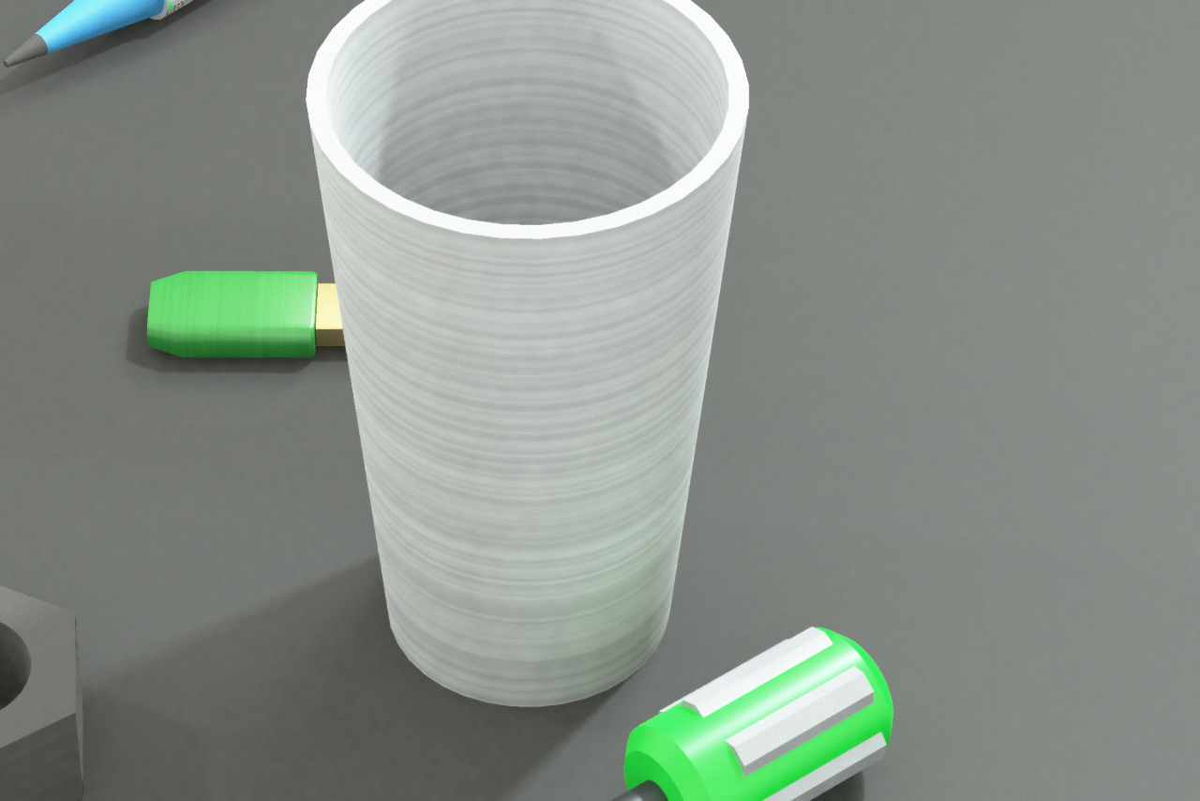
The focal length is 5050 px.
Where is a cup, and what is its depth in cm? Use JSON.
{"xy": [528, 329], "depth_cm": 76.4}
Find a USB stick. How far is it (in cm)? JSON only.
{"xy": [243, 314], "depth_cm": 89.1}
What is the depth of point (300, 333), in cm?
88.9
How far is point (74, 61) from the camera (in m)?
0.953
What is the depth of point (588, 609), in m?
0.817
